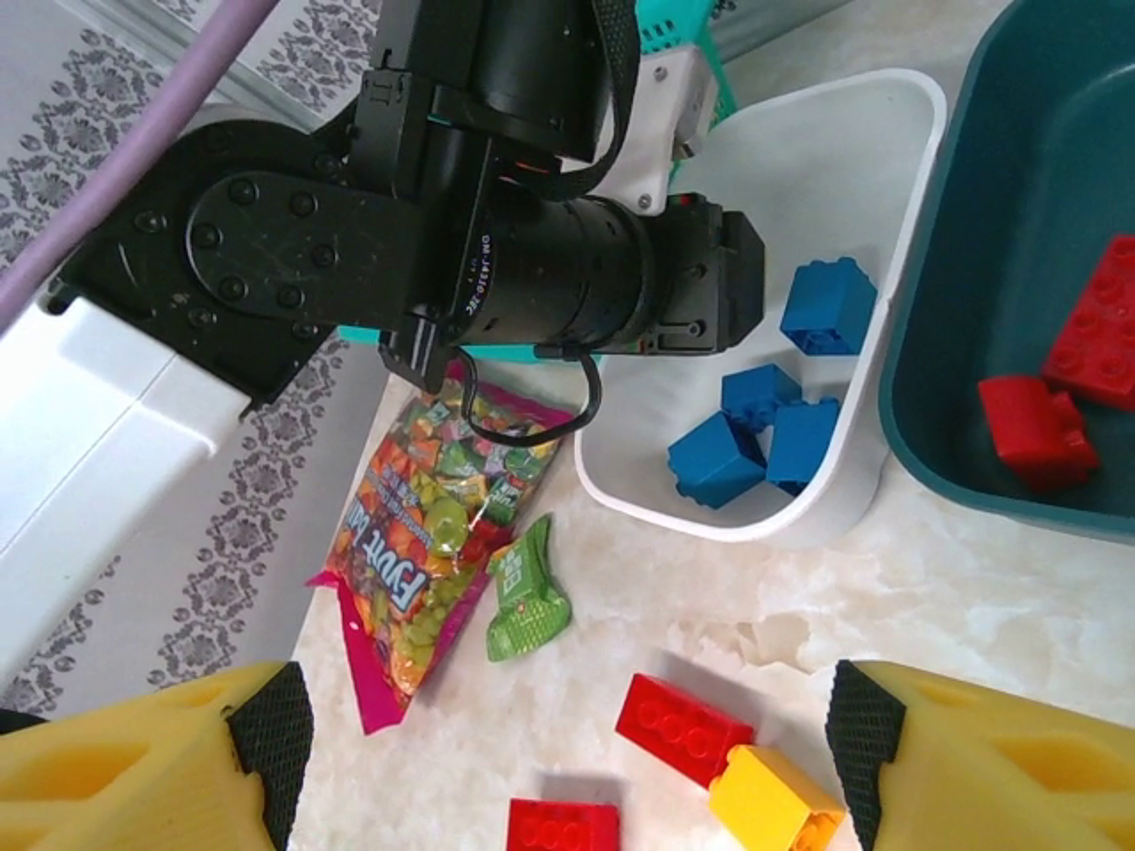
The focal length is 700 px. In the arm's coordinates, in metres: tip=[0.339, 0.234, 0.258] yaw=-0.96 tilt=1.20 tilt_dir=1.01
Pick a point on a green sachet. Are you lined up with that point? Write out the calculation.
Green sachet: at (529, 605)
Spot straight below the gripper: (1070, 807)
Error right in the picture ≈ -0.261 m
Error up in the picture ≈ 0.135 m
Picture right, in the arm's axes = (cos(yaw), sin(yaw)) = (cos(-0.96), sin(-0.96)) = (0.574, -0.819)
Picture up, in the arm's axes = (-sin(yaw), cos(yaw)) = (0.819, 0.574)
Move = error right × picture right + error up × picture up = -0.261 × (0.574, -0.819) + 0.135 × (0.819, 0.574) = (-0.039, 0.291) m
Target = tip + move = (0.339, 0.234) + (-0.039, 0.291) = (0.300, 0.525) m
Length of the move = √((-0.039)² + 0.291²) = 0.294 m
Lined up (within 0.02 m)? 0.294 ≥ 0.02, so no
